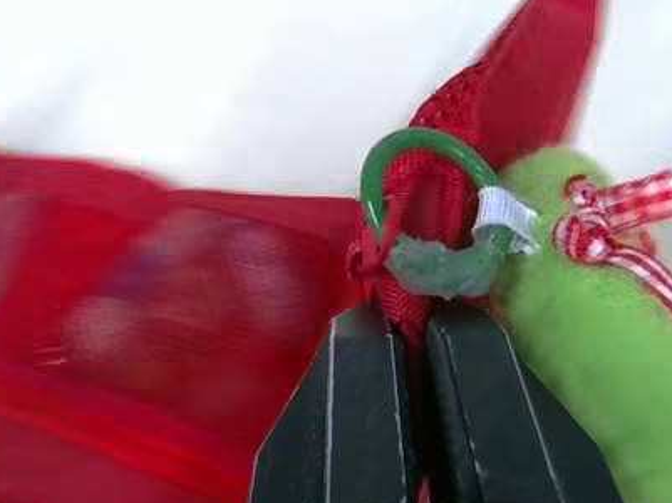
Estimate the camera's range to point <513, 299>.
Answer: 0.097 m.
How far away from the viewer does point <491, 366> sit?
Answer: 0.072 m.
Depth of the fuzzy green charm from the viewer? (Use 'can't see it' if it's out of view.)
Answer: 0.088 m.
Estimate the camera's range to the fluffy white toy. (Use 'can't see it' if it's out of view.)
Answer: can't see it
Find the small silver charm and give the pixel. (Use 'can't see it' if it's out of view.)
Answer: can't see it
